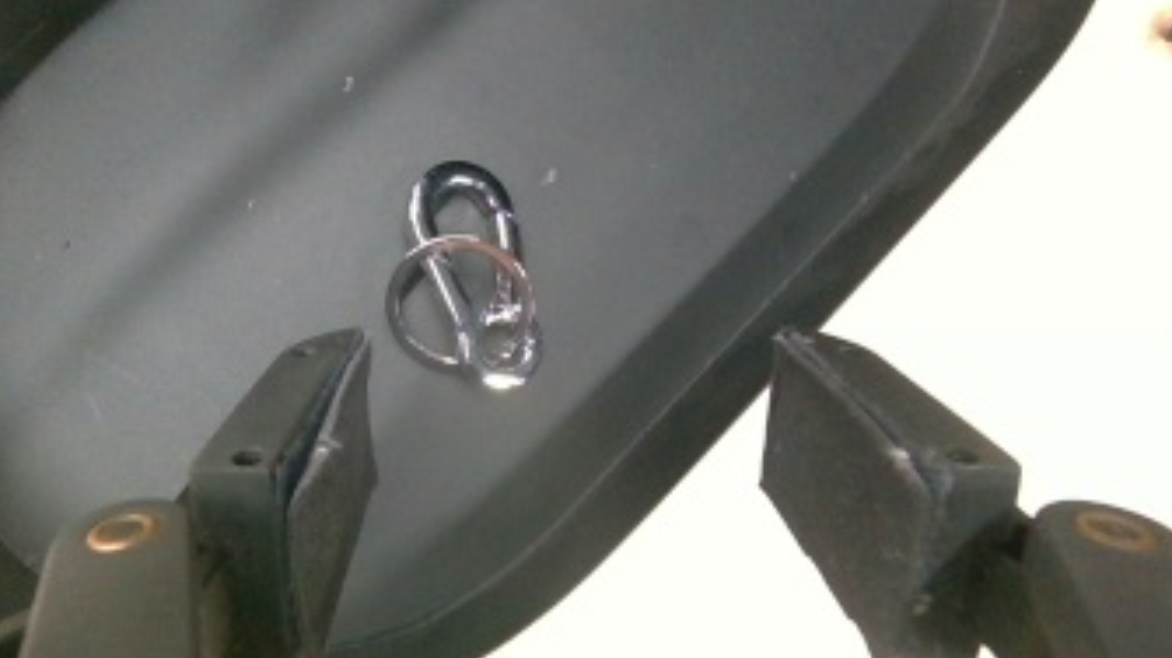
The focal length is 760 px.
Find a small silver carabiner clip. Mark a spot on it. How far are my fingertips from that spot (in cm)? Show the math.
Where the fingertips would meet: at (565, 379), depth: about 11.2 cm
Small silver carabiner clip: at (495, 327), depth: about 16.6 cm
Forward = object depth - fingertip depth = 16.6 - 11.2 = 5.4 cm
Right of the fingertips: about -1.0 cm
Down from the fingertips: about -0.8 cm
Total distance = sqrt(forward^2 + right^2 + down^2) = sqrt(5.4^2 + (-1.0)^2 + (-0.8)^2) = 5.5 cm
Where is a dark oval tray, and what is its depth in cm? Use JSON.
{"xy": [148, 106], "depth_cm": 15.8}
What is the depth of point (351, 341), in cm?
9.4
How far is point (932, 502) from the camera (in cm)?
6.9
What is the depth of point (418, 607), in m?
0.16
